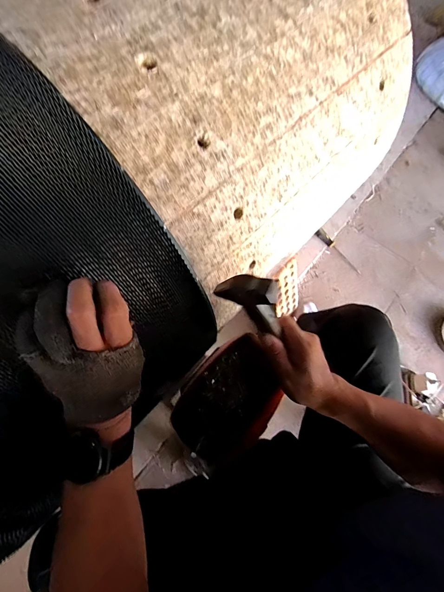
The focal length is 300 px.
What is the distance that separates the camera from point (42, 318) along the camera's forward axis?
220 mm

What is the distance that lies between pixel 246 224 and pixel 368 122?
1.068ft

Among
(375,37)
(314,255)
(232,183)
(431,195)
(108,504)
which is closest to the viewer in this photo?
(108,504)

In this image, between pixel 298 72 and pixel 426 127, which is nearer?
pixel 298 72

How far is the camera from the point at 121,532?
28.2 cm

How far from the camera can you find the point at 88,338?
0.758 feet

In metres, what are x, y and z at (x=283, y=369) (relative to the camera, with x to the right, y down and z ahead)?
(0.077, 0.092, 0.377)

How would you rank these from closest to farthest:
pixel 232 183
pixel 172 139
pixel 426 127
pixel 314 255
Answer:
pixel 172 139 < pixel 232 183 < pixel 314 255 < pixel 426 127

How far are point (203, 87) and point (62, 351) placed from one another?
0.315 m

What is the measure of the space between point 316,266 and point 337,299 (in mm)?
141

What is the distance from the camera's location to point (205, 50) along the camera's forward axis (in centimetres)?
34.1

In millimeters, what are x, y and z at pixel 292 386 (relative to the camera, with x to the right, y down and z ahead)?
(89, 114, 377)

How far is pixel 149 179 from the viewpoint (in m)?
0.317

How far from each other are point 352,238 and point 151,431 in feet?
3.195

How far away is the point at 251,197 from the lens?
40.0 centimetres

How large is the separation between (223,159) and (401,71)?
438 mm

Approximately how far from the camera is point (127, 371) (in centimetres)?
26.0

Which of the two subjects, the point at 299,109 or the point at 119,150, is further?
the point at 299,109

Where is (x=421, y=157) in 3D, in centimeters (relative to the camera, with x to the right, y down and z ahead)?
(88.3, -61.5, 133.3)

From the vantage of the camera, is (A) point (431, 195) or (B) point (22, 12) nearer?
(B) point (22, 12)

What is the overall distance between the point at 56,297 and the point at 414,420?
44.1cm

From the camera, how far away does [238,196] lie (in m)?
0.387

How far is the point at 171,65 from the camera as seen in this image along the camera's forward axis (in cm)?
32.4
